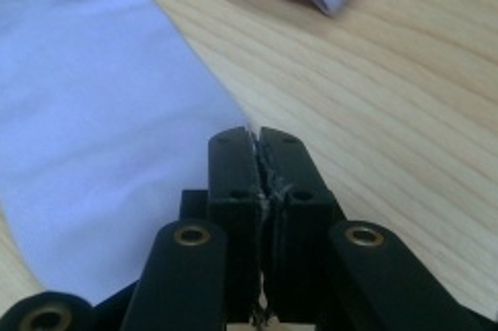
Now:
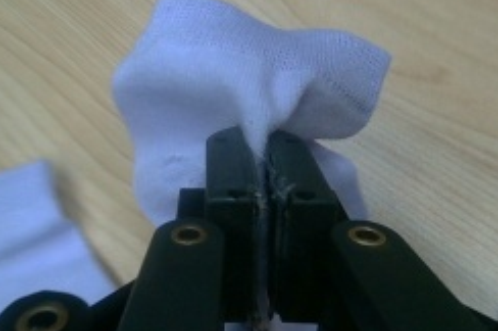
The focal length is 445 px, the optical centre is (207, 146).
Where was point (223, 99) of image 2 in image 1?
out of view
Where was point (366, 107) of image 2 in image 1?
out of view
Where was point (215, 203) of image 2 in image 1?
on the gripper
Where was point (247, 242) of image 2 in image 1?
on the gripper
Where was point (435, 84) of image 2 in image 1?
out of view
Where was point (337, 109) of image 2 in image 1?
out of view
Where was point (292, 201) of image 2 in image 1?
on the gripper
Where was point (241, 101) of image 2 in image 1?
out of view
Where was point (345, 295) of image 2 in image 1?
on the gripper
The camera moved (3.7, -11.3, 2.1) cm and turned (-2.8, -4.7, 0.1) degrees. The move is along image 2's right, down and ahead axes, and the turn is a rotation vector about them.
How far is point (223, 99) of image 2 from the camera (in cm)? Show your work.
Same point in image 1: out of view, so can't triangulate
Estimated depth ~ 10.2 cm
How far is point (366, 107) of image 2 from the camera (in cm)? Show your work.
Same point in image 1: out of view, so can't triangulate
Estimated depth ~ 10.7 cm
